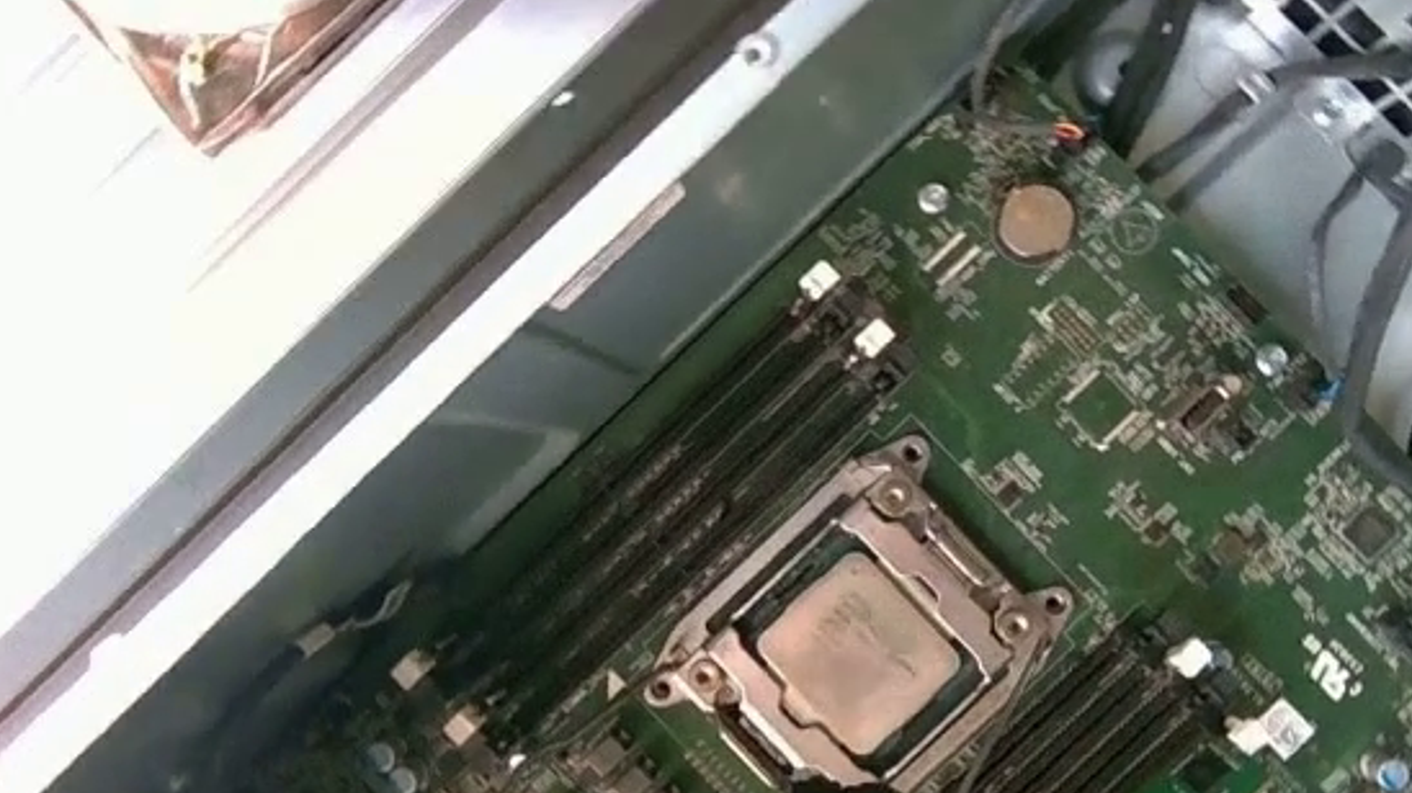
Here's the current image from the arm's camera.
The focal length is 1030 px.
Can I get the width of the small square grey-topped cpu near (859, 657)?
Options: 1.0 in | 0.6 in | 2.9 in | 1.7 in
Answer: 1.7 in
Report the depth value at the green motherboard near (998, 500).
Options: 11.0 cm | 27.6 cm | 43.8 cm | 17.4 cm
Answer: 27.6 cm
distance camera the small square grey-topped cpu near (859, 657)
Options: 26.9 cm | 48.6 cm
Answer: 26.9 cm
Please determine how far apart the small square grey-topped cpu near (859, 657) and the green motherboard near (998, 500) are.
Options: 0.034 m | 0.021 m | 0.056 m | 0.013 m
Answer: 0.056 m
